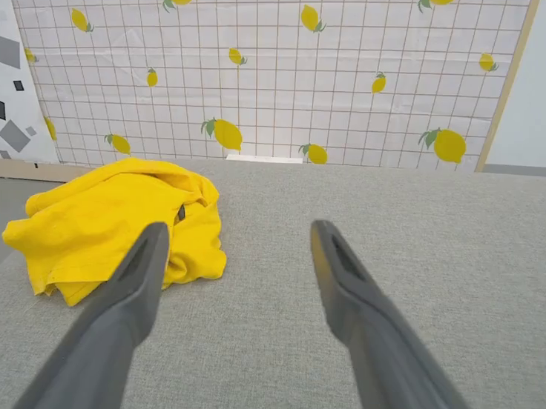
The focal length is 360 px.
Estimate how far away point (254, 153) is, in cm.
101.9
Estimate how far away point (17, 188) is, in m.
1.22
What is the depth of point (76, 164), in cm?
116.5
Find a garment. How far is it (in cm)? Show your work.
Position in the image: (107, 221)
Edges: (12, 248), (218, 209)
Span in pixels = √((218 − 12)² + (248 − 209)²) = 210 px
Physical span ≈ 17.1 cm
Depth = focal length × physical span ÷ span in pixels = 360 × 17.1 ÷ 210 = 29.3 cm
